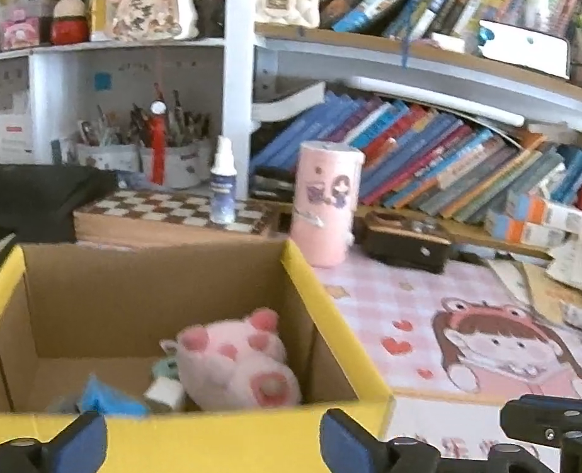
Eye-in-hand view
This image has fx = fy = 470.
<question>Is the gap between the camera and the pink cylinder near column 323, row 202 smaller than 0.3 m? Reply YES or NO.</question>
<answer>NO</answer>
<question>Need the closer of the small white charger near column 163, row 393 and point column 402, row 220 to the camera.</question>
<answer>small white charger near column 163, row 393</answer>
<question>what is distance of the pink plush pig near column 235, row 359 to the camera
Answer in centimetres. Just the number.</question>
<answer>32.0</answer>
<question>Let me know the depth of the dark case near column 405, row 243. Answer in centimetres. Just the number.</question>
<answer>66.9</answer>
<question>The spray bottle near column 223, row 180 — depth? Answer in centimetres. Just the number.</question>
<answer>61.0</answer>
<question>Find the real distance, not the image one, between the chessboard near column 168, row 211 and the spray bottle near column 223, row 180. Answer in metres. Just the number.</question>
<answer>0.108</answer>
